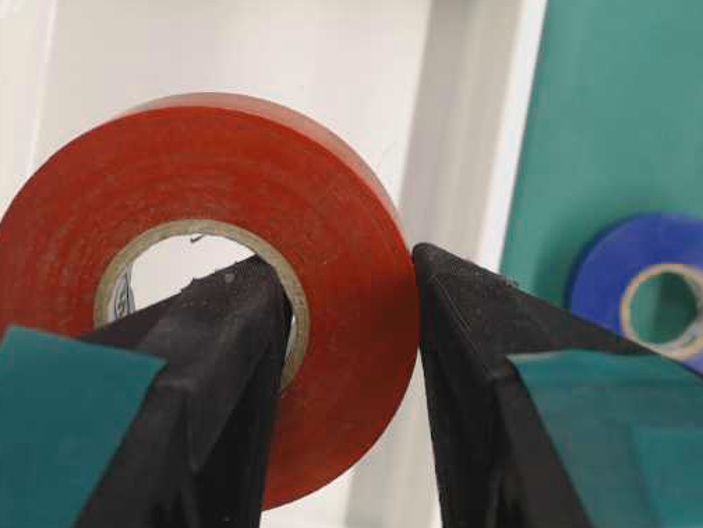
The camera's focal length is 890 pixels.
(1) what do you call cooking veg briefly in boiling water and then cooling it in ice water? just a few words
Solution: blanching
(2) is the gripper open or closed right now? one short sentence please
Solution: it's partly open, with one finger in the red roll's hole and the other against its outer edge.
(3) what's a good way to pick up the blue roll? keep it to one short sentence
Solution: put one finger in its hole and one outside, then squeeze the ring gently.
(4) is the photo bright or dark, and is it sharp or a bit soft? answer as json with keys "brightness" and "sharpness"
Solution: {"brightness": "bright", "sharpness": "a bit soft"}
(5) Depth comparison between the point at (x=197, y=23) and the point at (x=318, y=275): which is farther?
Solution: The point at (x=197, y=23).
(6) Depth estimate for the point at (x=558, y=84), please. [cm]
Solution: Roughly 36.1 centimetres.
(7) Which one is farther, camera-wise: the tape @ (x=183, y=173) or the white case @ (x=488, y=74)?
Solution: The white case.
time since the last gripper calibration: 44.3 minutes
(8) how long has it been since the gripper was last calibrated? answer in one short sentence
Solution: it's been 44.3 minutes since the last calibration.
